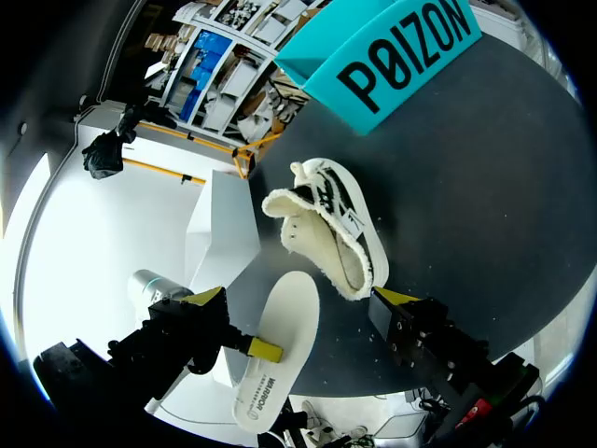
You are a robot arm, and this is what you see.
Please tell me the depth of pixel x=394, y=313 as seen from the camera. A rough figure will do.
72 millimetres
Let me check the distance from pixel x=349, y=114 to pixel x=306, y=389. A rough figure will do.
523 millimetres
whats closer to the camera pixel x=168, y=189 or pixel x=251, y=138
Pixel x=168, y=189
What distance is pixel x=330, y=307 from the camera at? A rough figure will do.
311 millimetres
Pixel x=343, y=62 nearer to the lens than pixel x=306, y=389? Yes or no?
Yes
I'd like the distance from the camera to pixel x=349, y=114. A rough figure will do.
276 millimetres
